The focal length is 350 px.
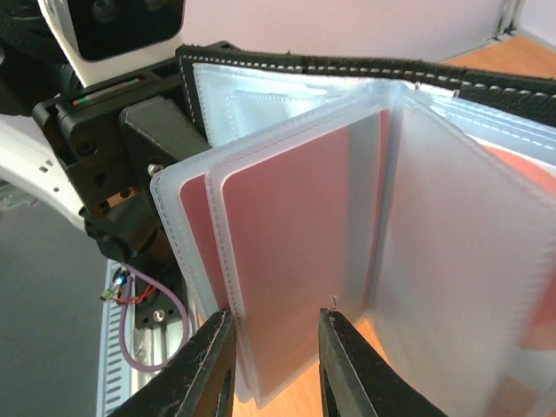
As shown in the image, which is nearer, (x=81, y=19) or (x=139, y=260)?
(x=81, y=19)

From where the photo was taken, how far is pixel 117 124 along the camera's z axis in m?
0.14

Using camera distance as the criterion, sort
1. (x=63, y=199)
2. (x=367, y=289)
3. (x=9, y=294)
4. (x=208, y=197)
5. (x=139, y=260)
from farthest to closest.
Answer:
(x=9, y=294) → (x=139, y=260) → (x=63, y=199) → (x=367, y=289) → (x=208, y=197)

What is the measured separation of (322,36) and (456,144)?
65.6cm

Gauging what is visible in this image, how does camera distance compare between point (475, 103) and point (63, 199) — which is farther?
point (63, 199)

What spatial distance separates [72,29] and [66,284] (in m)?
0.52

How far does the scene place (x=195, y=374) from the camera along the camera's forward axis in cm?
6.0

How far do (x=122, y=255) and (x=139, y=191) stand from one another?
265 millimetres

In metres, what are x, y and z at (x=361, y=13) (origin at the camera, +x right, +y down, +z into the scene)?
(0.155, -0.359, 0.638)

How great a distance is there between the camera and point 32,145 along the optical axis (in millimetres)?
381

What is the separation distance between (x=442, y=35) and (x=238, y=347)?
81.0 centimetres

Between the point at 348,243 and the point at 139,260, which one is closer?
the point at 348,243

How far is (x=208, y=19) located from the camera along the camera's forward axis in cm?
57.6

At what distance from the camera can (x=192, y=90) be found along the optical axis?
5.04 inches

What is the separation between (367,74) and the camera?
83 millimetres

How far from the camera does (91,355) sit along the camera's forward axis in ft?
1.46

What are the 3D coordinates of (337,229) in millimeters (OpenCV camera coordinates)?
(17, 6, 97)

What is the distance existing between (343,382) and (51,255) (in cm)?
64.1

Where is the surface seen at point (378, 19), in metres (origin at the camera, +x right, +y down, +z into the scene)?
(0.191, -0.357, 0.654)

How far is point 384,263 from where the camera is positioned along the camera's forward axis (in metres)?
0.12

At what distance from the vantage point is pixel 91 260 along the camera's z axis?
1.794 ft

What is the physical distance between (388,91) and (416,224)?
1.41 inches

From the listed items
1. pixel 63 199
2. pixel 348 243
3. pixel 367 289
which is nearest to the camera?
pixel 348 243
